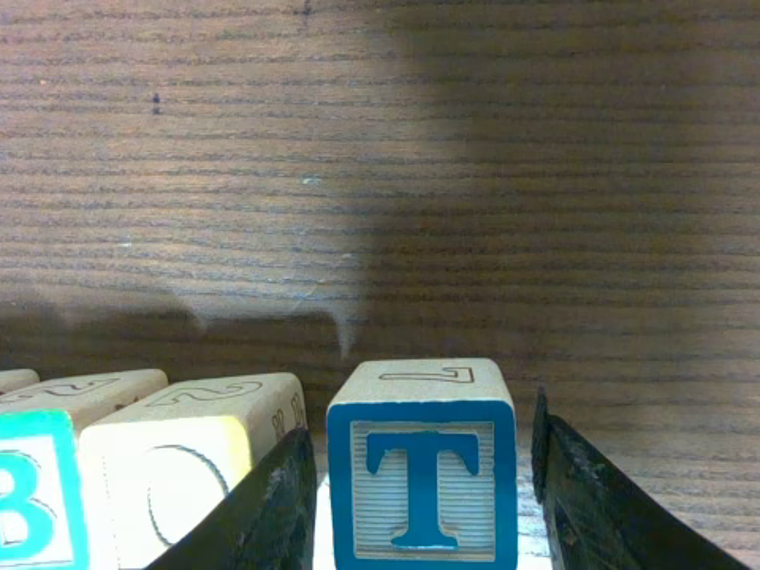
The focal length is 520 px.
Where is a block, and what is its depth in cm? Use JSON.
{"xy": [421, 412], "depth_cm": 8.0}
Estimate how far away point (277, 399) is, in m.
0.098
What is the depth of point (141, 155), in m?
0.113
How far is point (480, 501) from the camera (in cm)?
8.0
